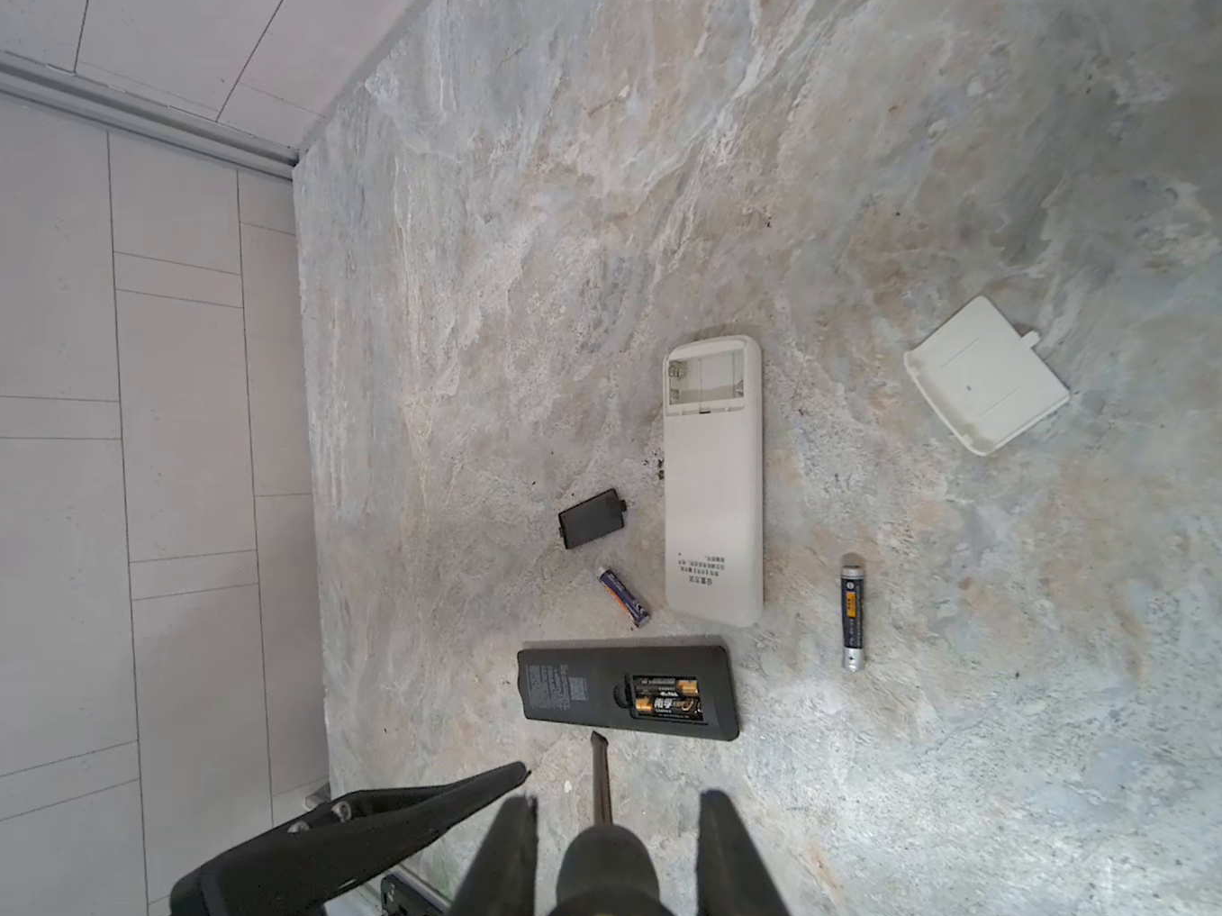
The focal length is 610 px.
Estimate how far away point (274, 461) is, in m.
0.745
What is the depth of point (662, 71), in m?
0.339
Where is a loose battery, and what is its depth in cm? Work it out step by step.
Location: (625, 595)
Edge pixels: (605, 569), (645, 623)
Apparent size = sqrt((645 - 605)^2 + (623 - 569)^2) = 67 px
Physical size: about 3.9 cm
Distance from the camera = focal length * physical size / apparent size = 610 * 3.9 / 67 = 35.5 cm
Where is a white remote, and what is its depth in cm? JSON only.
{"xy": [712, 503], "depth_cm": 30.4}
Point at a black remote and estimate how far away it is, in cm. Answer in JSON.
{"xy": [629, 692], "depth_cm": 35.1}
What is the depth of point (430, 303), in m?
0.517
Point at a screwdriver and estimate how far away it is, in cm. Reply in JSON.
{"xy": [604, 895], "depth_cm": 7.4}
